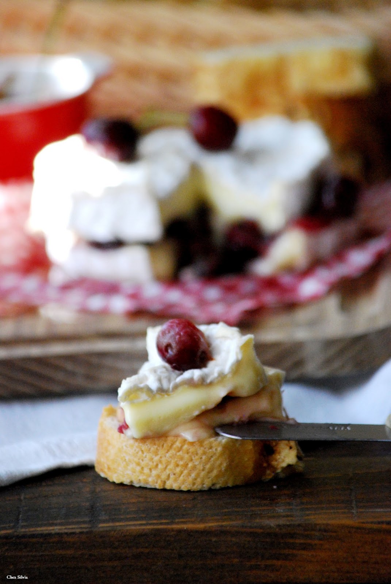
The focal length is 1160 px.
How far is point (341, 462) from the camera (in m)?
0.367
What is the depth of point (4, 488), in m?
0.369
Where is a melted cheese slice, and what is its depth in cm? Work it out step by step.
Pixel: (191, 398)
Opposite edges: (127, 423), (262, 368)
Size in pixels = √((262 - 127)² + (423 - 368)²) = 146 px
Actual size ≈ 4.5 cm
Distance = focal length · actual size / size in pixels = 1160 · 4.5 / 146 = 35.8 cm
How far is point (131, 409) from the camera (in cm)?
35.4
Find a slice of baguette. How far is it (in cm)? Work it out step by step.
Pixel: (188, 460)
Opposite edges: (97, 455), (300, 465)
Size in pixels = √((300 - 97)² + (465 - 455)²) = 203 px
Actual size ≈ 6.3 cm
Distance = focal length · actual size / size in pixels = 1160 · 6.3 / 203 = 36.0 cm
